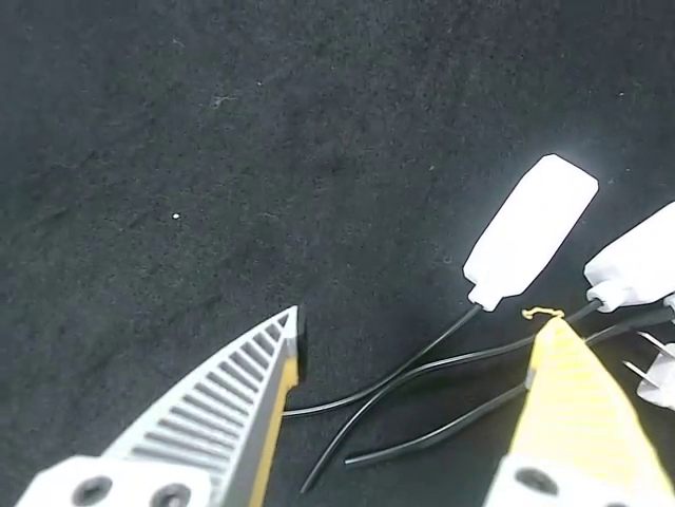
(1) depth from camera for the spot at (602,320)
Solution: About 18.6 cm.
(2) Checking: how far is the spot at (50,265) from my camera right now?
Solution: About 19.2 cm.
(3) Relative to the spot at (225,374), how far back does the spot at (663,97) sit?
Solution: About 9.7 cm.
